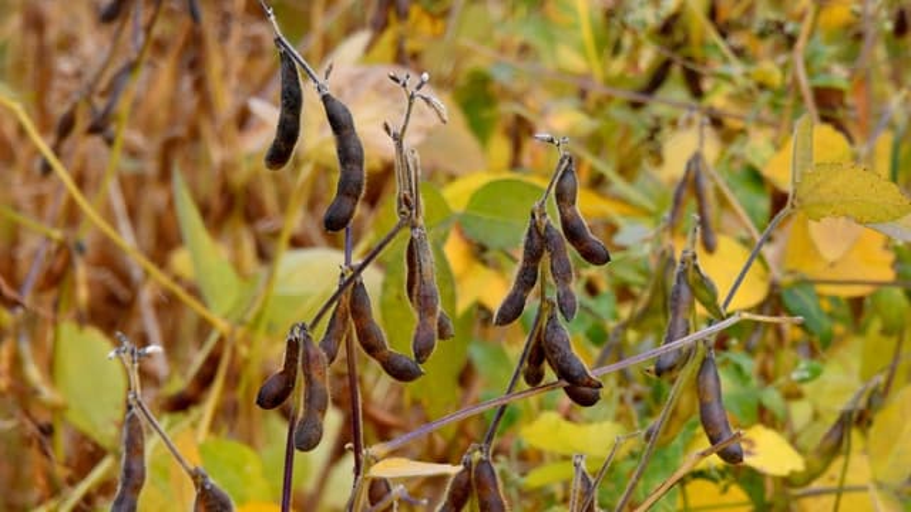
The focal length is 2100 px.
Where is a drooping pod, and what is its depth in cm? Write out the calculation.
Pixel: (345, 164)
Edge pixels: (340, 101), (346, 225)
Apparent size = √((346 - 340)² + (225 - 101)²) = 124 px
Real size ≈ 4.3 cm
Distance from the camera = focal length · real size / apparent size = 2100 · 4.3 / 124 = 72.8 cm
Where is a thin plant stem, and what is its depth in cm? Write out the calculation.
Pixel: (557, 384)
Edge pixels: (369, 448), (800, 320)
Apparent size = √((800 - 369)² + (448 - 320)²) = 450 px
Real size ≈ 15.6 cm
Distance from the camera = focal length · real size / apparent size = 2100 · 15.6 / 450 = 72.8 cm
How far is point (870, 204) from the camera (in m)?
0.797
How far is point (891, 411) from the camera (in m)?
0.930
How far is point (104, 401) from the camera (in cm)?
110.9
